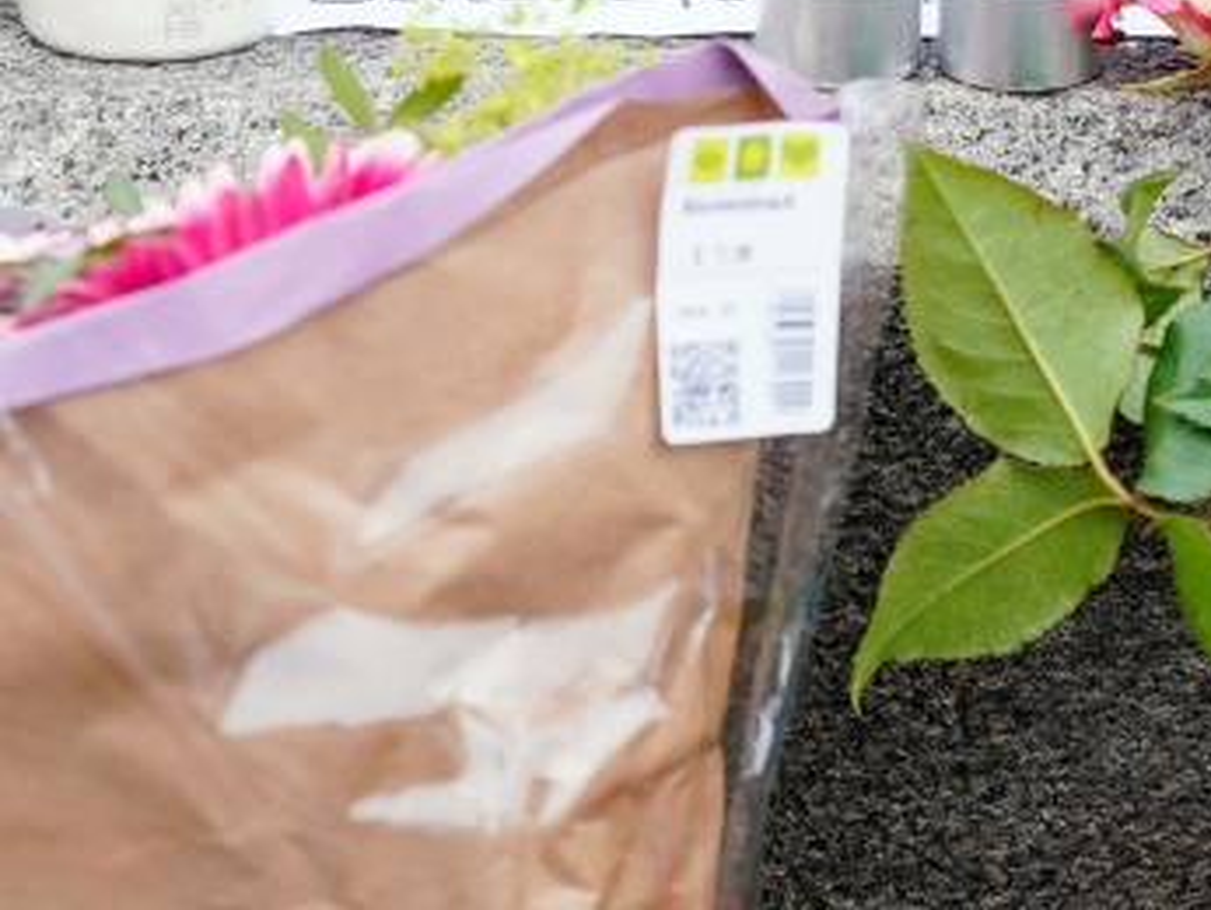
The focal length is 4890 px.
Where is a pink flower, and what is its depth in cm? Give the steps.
Position in the image: (229, 218)
Edges: (15, 320), (418, 141)
Size in the image = √((418 − 15)² + (320 − 141)²) = 441 px
True size ≈ 8.0 cm
Distance from the camera = focal length × true size ÷ size in the image = 4890 × 8.0 ÷ 441 = 88.7 cm
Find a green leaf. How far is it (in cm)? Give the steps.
Position in the image: (1016, 309)
Edges: (922, 148), (1093, 449)
Size in the image = √((1093 − 922)² + (449 − 148)²) = 346 px
True size ≈ 7.1 cm
Distance from the camera = focal length × true size ÷ size in the image = 4890 × 7.1 ÷ 346 = 100.3 cm
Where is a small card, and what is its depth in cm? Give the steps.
Position in the image: (750, 281)
Edges: (736, 439), (764, 124)
Size in the image = √((764 − 736)² + (439 − 124)²) = 316 px
True size ≈ 5.9 cm
Distance from the camera = focal length × true size ÷ size in the image = 4890 × 5.9 ÷ 316 = 91.3 cm
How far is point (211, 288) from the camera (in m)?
0.864
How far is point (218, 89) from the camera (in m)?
1.137
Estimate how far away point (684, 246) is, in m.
0.901
